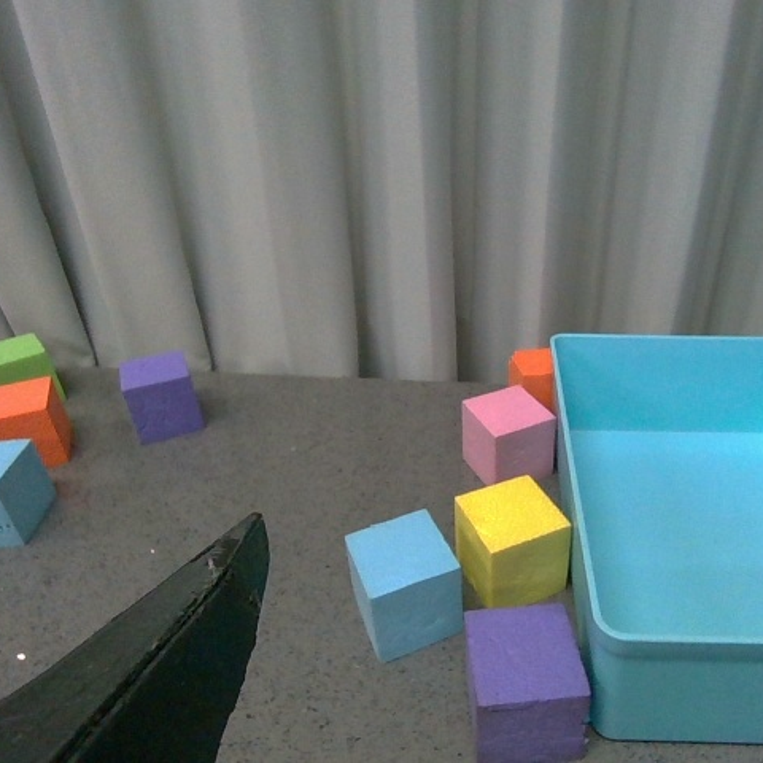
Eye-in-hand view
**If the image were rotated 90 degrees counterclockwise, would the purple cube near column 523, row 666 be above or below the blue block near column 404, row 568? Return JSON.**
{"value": "above"}

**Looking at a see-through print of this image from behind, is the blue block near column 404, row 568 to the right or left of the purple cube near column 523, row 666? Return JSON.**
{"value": "right"}

